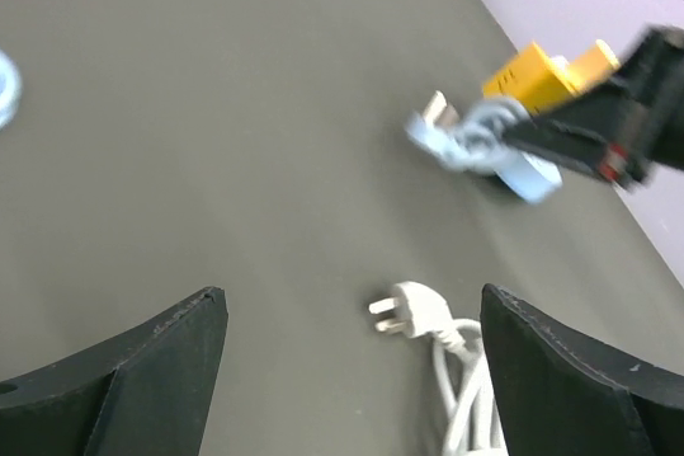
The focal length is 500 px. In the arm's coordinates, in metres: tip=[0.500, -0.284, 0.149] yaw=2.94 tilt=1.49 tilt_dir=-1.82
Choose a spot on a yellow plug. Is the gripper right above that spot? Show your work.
Yellow plug: pixel (534, 79)
Spot straight below the gripper: (211, 399)
Gap right in the picture ~ 0.187 m
Gap up in the picture ~ 0.258 m
Picture right, in the arm's axes = (cos(yaw), sin(yaw)) = (cos(2.94), sin(2.94)) = (-0.980, 0.200)
Picture up, in the arm's axes = (-sin(yaw), cos(yaw)) = (-0.200, -0.980)
Move = gap right * picture right + gap up * picture up = 0.187 * (-0.980, 0.200) + 0.258 * (-0.200, -0.980) = (-0.235, -0.215) m
Target = tip + move = (0.500, -0.284) + (-0.235, -0.215) = (0.265, -0.499) m
Distance to move = sqrt((-0.235)**2 + (-0.215)**2) = 0.319 m
Lined up (within 0.02 m)? 0.319 >= 0.02, so no
